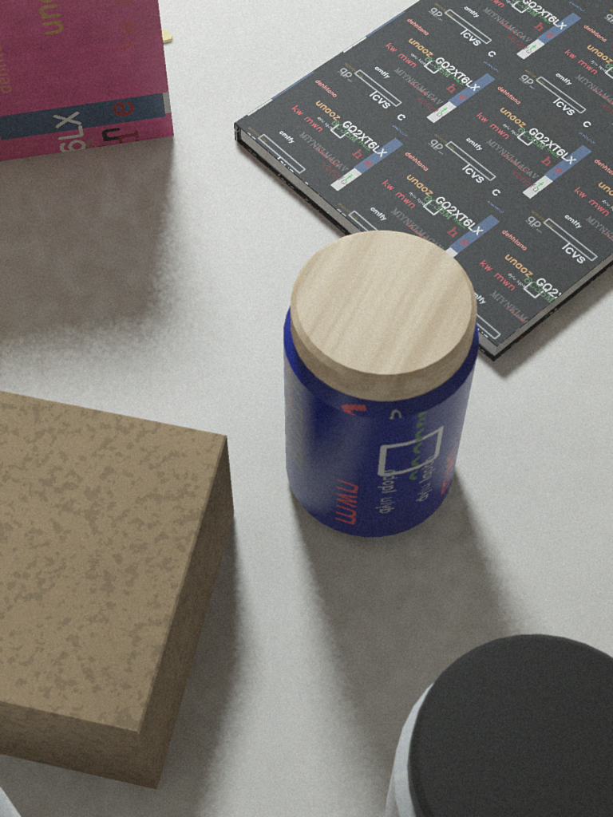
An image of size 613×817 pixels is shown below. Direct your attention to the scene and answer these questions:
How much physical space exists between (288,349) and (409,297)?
0.04 m

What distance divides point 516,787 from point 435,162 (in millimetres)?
340

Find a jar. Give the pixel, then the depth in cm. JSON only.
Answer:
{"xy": [377, 380], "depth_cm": 43.5}

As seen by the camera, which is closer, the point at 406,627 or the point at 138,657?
the point at 138,657

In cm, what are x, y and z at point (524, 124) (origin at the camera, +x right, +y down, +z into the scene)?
(10.0, -13.1, 62.7)

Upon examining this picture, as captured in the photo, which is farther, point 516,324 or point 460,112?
point 460,112

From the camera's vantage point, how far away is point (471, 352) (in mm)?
460

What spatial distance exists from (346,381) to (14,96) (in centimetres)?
24.8

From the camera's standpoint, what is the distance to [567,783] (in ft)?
1.14

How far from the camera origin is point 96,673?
43.7 centimetres

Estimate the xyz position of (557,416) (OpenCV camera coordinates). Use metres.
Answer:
(0.103, 0.003, 0.561)

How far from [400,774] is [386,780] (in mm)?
121

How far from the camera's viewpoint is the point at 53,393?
566 millimetres

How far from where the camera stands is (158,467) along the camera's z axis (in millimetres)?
476

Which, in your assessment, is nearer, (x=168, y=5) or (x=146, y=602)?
(x=146, y=602)

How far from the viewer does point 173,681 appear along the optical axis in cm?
47.2

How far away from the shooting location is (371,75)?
643 millimetres

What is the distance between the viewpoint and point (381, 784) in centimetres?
48.2
